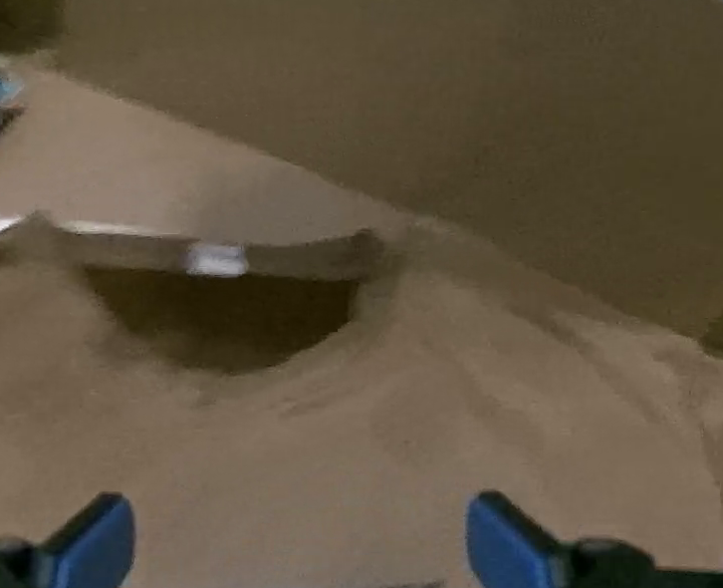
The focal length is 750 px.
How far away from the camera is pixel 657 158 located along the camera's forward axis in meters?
0.41

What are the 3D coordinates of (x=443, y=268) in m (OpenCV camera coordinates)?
(0.052, -0.016, 0.463)

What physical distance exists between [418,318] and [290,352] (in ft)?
0.24

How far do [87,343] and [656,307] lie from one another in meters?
0.36

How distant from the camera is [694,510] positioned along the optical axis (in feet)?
1.19

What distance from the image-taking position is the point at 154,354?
34.1 cm

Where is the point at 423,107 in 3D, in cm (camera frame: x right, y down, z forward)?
(4.0, -11.6, 45.0)

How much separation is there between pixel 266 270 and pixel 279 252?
0.056ft

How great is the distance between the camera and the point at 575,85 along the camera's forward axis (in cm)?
40.2

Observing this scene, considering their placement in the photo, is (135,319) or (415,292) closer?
(135,319)

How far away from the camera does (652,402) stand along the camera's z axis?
0.40 metres

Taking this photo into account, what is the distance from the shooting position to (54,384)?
320 millimetres

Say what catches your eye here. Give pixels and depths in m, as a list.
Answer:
- brown T-shirt [307, 429]: 0.341 m

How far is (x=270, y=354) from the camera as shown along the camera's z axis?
1.193 ft

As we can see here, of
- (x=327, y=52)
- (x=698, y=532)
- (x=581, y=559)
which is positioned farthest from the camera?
(x=327, y=52)

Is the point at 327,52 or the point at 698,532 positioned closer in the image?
the point at 698,532

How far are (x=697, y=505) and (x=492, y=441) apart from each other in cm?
12.7

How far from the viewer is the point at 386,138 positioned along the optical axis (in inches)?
18.64
